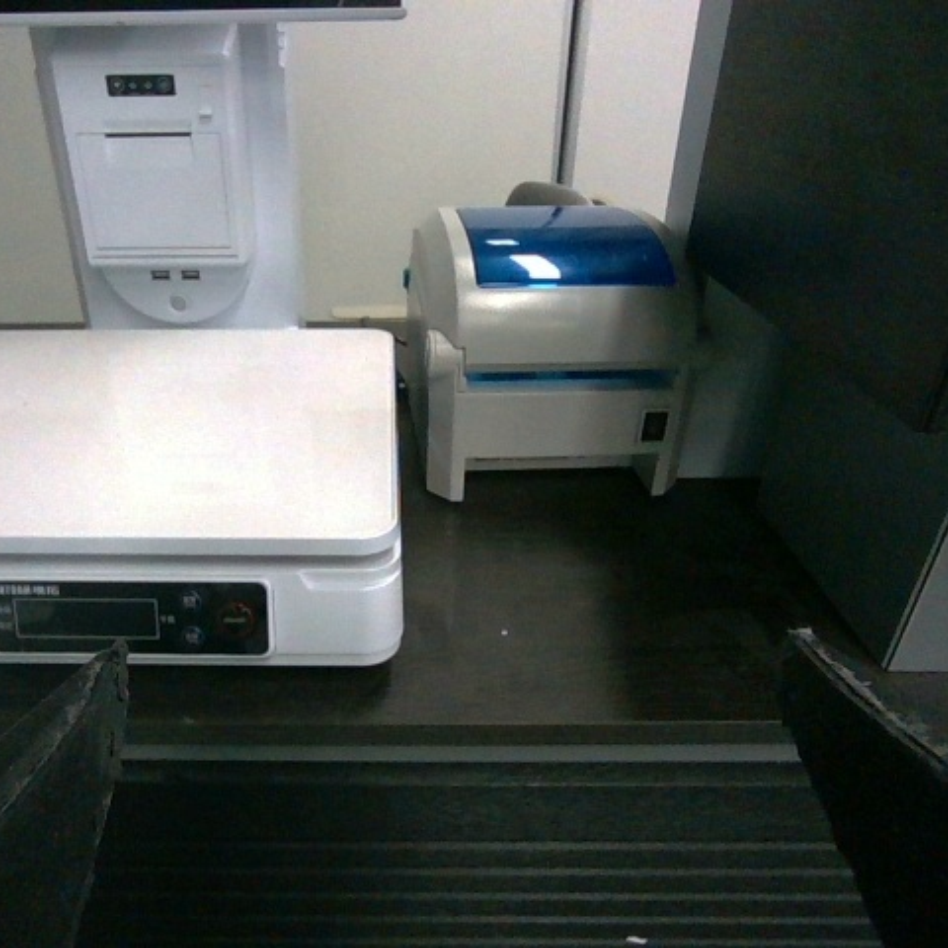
**Question:** Whether the blue-topped label printer seen at x=550, y=315 is to the gripper's right.
A. No
B. Yes
**Answer:** B

**Question:** What's the forward offset of the blue-topped label printer seen at x=550, y=315 from the fingertips along the tool axis?
A. 414 millimetres
B. 738 millimetres
**Answer:** A

